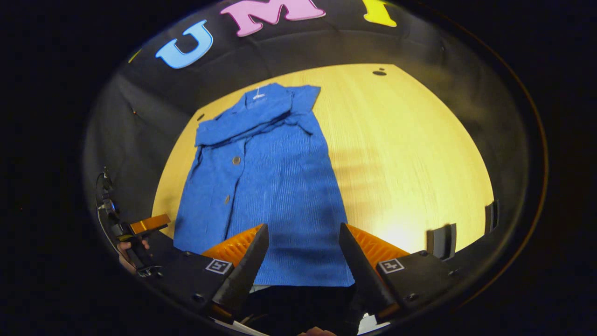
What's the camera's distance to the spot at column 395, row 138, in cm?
Looks like 24.0 centimetres.
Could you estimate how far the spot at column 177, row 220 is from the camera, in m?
0.270 metres, roughly.
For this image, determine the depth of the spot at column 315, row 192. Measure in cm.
23.2 centimetres.
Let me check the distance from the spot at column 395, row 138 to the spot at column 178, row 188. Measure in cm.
roughly 60.9 centimetres
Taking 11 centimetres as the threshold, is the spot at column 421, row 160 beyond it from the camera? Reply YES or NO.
YES
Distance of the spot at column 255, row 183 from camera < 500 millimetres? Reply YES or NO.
YES
